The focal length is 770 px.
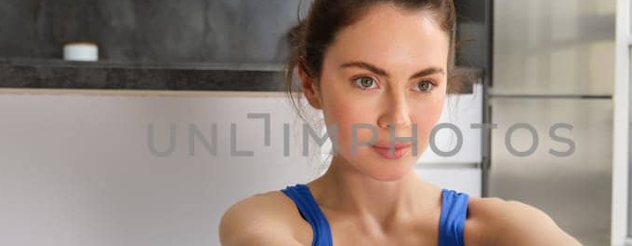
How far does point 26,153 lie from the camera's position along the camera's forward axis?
1.31 meters

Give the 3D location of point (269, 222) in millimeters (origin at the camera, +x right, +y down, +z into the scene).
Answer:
(-49, 106, 822)

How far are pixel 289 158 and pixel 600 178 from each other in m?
1.02

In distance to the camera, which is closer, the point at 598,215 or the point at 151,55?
the point at 598,215

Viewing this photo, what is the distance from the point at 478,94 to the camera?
1.86 m

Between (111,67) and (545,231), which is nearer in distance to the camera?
(545,231)

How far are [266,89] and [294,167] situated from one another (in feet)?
0.48

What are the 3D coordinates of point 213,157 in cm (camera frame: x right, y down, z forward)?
(-18, 6, 137)

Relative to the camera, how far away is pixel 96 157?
4.35 feet

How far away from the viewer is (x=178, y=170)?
135 cm

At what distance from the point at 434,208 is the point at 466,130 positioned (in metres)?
0.86

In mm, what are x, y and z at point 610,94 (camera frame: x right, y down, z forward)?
(799, -77, 2038)

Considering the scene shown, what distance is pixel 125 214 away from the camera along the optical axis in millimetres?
1339

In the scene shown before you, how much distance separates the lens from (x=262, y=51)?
352 centimetres

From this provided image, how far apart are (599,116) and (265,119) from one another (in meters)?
1.08

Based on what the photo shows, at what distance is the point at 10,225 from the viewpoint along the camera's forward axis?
1308 millimetres

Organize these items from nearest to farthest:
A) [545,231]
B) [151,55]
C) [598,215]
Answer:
[545,231] → [598,215] → [151,55]

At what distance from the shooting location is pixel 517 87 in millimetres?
2049

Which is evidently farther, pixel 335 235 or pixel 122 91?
pixel 122 91

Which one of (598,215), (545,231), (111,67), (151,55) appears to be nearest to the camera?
(545,231)

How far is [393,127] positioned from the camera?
837mm

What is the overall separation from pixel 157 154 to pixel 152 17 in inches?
86.3

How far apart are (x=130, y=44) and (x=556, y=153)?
206 centimetres
